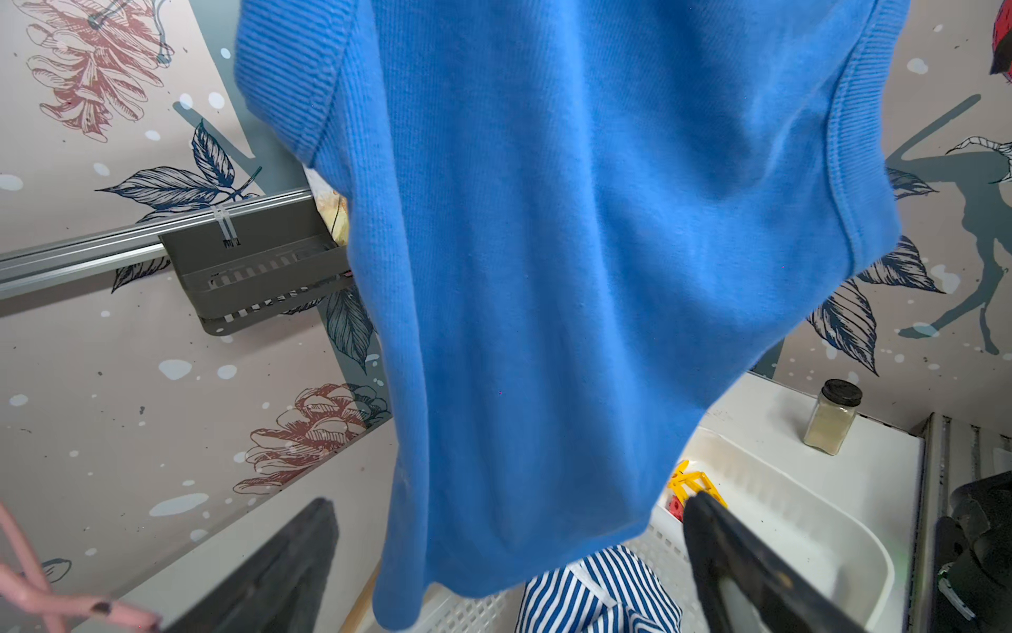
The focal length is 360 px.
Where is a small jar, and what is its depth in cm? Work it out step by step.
Position in the image: (830, 420)
Edges: (818, 449), (847, 381)
Size in pixels = sqrt((847 - 818)^2 + (449 - 381)^2) = 74 px
Real size: about 10.9 cm
Distance = focal length * real size / size in pixels = 360 * 10.9 / 74 = 53.0 cm
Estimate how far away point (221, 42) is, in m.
0.447
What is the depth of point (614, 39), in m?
0.133
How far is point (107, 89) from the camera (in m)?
0.395
